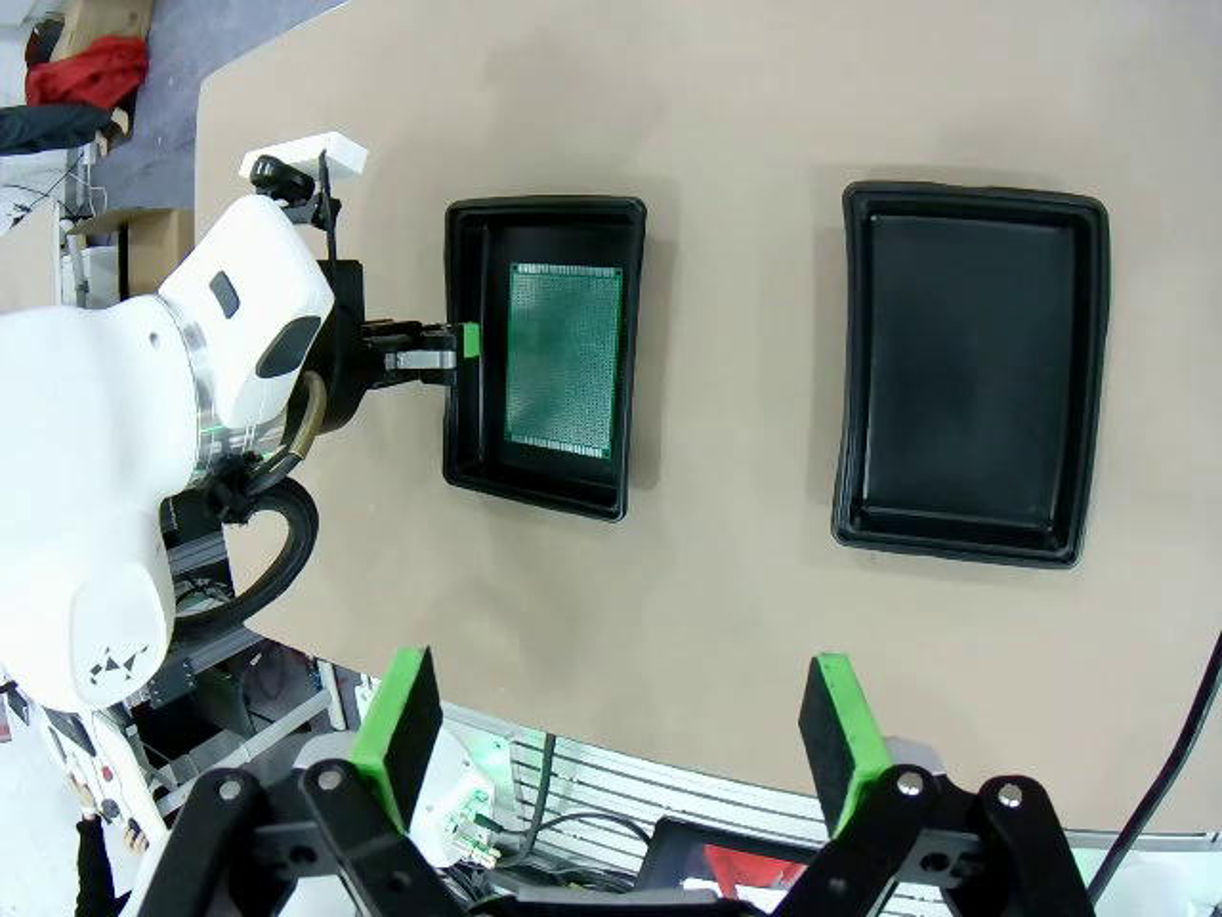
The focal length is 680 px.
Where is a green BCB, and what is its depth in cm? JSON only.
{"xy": [564, 356], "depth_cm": 43.1}
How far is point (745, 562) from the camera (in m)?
0.413
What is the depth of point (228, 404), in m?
0.237
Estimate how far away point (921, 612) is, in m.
0.372
